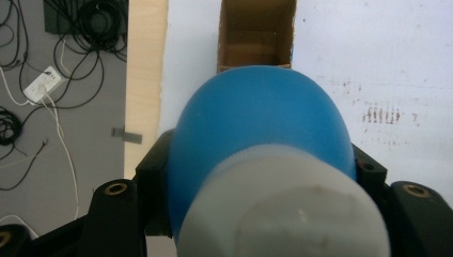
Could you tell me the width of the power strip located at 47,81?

104 mm.

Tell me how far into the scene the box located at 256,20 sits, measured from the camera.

404 mm.

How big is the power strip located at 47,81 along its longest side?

225 mm.

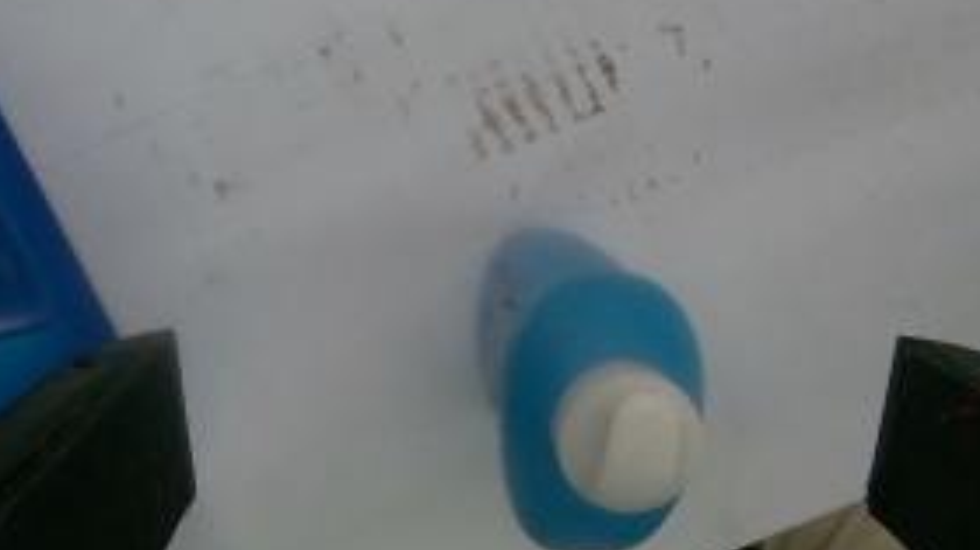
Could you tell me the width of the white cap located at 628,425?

30 mm.

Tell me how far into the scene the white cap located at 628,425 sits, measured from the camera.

159 mm.

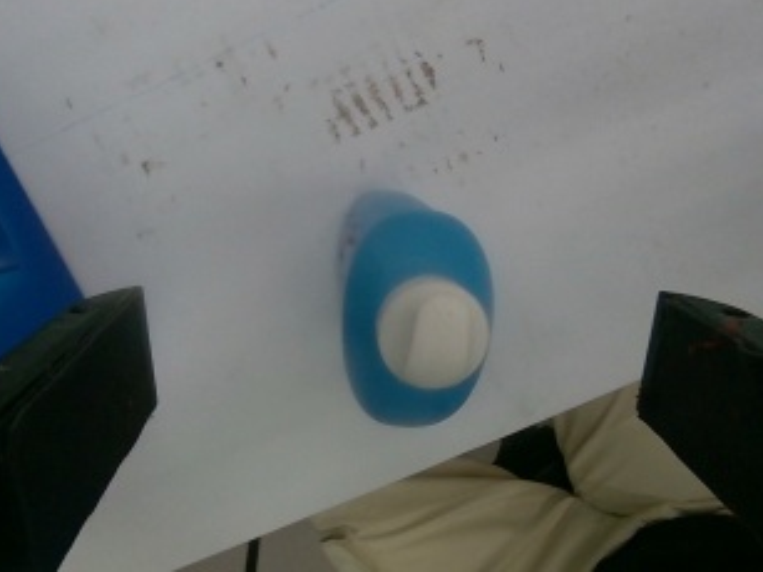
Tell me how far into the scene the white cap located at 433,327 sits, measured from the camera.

149 mm.

